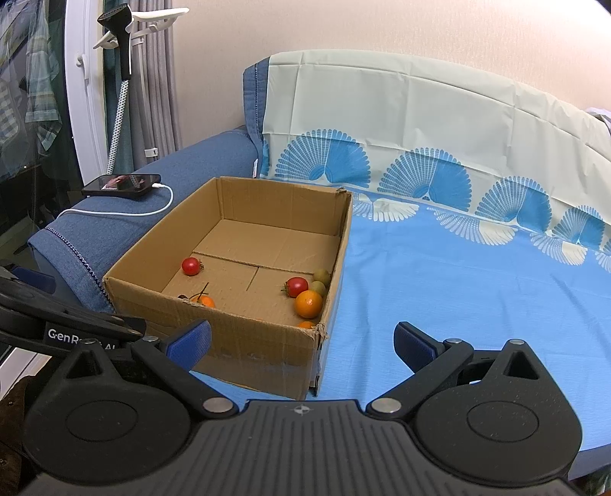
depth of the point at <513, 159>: 0.62 meters
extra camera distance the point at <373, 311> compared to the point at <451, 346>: 0.37 meters
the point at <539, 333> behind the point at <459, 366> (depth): 0.31 meters
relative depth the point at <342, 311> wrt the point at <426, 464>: 0.42 meters
